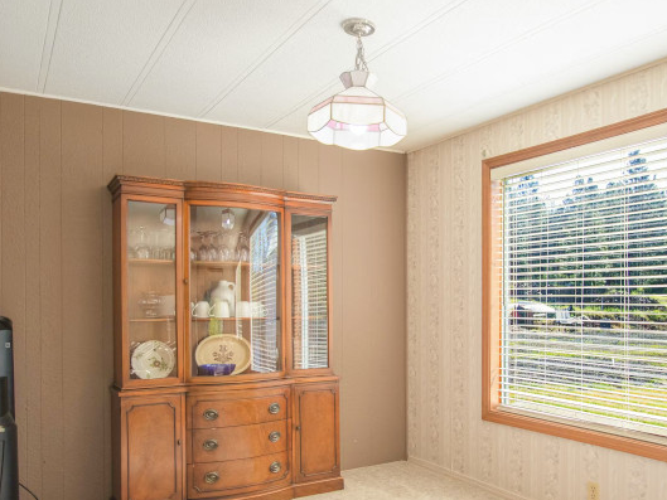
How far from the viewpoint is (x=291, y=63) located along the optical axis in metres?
3.25

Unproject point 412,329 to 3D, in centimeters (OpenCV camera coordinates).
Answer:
(64, 64, 487)

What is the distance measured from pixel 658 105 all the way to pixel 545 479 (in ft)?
7.31

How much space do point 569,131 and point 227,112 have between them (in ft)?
7.09

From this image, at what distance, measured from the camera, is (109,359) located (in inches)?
154

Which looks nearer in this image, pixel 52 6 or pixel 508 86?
pixel 52 6

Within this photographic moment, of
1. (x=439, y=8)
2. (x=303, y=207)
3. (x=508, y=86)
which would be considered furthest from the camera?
(x=303, y=207)

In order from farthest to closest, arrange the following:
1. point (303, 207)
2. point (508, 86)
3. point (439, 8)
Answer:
point (303, 207) > point (508, 86) > point (439, 8)

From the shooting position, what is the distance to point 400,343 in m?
4.92

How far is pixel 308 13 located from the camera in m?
2.68

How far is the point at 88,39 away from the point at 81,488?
2.58m

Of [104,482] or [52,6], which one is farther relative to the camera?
[104,482]

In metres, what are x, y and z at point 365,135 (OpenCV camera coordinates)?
(0.14, -0.50, 2.72)

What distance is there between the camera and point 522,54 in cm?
306

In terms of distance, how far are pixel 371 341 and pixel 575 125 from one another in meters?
2.23

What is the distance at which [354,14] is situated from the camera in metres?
2.68

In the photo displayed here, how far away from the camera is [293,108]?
13.1 ft

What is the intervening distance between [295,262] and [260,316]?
17.5 inches

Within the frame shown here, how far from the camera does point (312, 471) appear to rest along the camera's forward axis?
406 cm

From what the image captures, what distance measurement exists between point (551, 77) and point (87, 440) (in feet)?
11.4

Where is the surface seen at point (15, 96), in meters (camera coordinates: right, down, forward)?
(-1.85, -0.89, 3.80)

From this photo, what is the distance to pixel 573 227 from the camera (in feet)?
11.7
